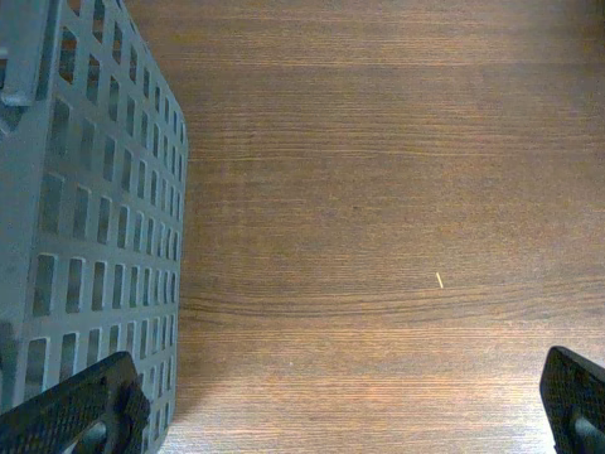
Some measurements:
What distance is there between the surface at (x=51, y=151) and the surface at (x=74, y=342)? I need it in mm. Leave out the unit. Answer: 97
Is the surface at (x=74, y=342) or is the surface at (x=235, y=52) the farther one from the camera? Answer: surface at (x=235, y=52)
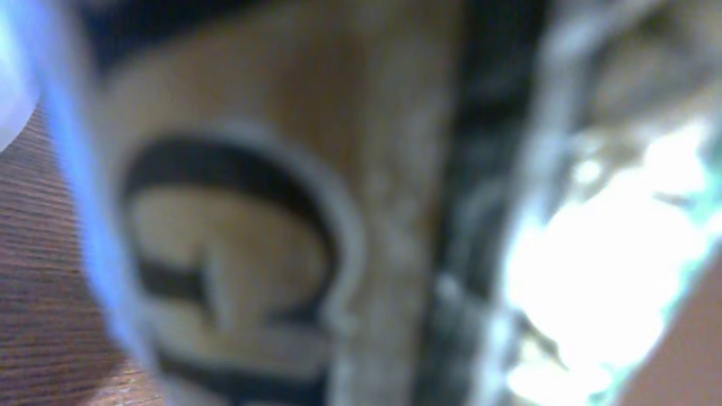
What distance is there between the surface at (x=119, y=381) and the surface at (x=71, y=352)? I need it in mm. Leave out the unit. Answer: 21
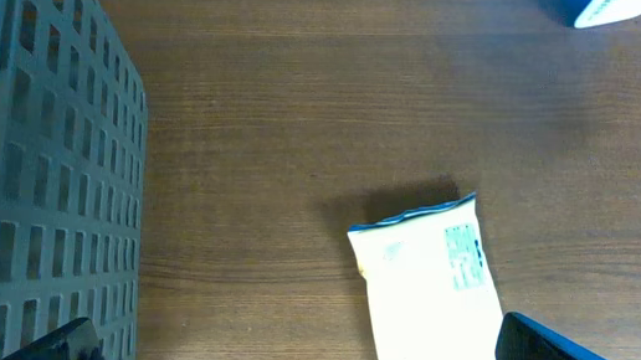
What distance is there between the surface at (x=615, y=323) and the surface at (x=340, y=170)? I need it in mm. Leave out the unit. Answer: 316
